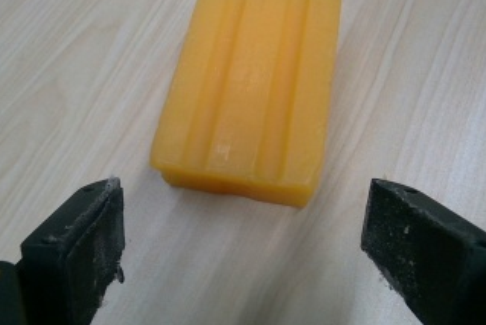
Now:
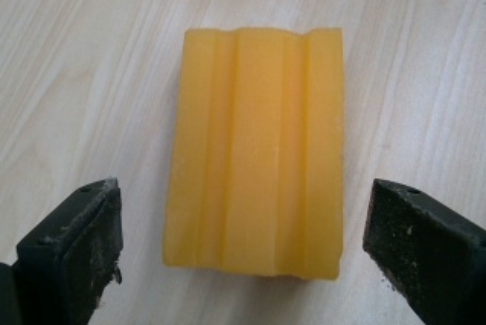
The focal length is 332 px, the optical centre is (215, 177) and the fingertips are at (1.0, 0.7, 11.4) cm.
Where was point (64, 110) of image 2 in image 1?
[89, 53]
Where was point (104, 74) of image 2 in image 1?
[129, 26]
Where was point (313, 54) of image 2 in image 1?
[313, 2]
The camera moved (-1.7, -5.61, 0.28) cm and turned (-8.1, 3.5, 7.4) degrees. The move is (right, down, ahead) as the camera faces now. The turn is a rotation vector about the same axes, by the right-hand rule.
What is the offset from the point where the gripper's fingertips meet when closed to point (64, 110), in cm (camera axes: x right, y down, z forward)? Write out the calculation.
Same point in image 1: (89, 53)
Lens distortion: small
With the camera's turn undone = (89, 53) rotated by (8.1, -3.5, -7.4) degrees = (37, 13)
Shift in y = 13 − 110 = -97 px
Pixels from centre = 13 − 177 = -164 px
Depth = (focal length × move down − pixels from centre × move ahead) ÷ shift = (332 × (-5.61) − (-164) × 0.28) ÷ (-97) = (-1862.52 − (-45.92)) ÷ (-97) = -1816.6 ÷ (-97) = 18.7 cm
Right of the camera = (x − centre x) × depth ÷ focal length = (64 − 215) × 18.7 ÷ 332 = -8.5 cm
Down from the camera = (y − centre y) × depth ÷ focal length = (110 − 177) × 18.7 ÷ 332 = -3.8 cm
Offset = (right, down, depth) − fingertips = (-8.5, -3.8, 18.7) − (1.0, 0.7, 11.4) = (-9.5, -4.5, 7.3) cm
Would the fingertips close on that exact spot? no
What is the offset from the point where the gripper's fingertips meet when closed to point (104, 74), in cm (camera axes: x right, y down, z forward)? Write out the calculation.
Same point in image 1: (129, 26)
Lens distortion: small
With the camera's turn undone = (129, 26) rotated by (8.1, -3.5, -7.4) degrees = (75, -23)
Shift in y = -23 − 74 = -97 px
Pixels from centre = -23 − 177 = -200 px
Depth = (focal length × move down − pixels from centre × move ahead) ÷ shift = (332 × (-5.61) − (-200) × 0.28) ÷ (-97) = (-1862.52 − (-56)) ÷ (-97) = -1806.52 ÷ (-97) = 18.6 cm
Right of the camera = (x − centre x) × depth ÷ focal length = (104 − 215) × 18.6 ÷ 332 = -6.2 cm
Down from the camera = (y − centre y) × depth ÷ focal length = (74 − 177) × 18.6 ÷ 332 = -5.8 cm
Offset = (right, down, depth) − fingertips = (-6.2, -5.8, 18.6) − (1.0, 0.7, 11.4) = (-7.2, -6.5, 7.2) cm
Would the fingertips close on that exact spot? no
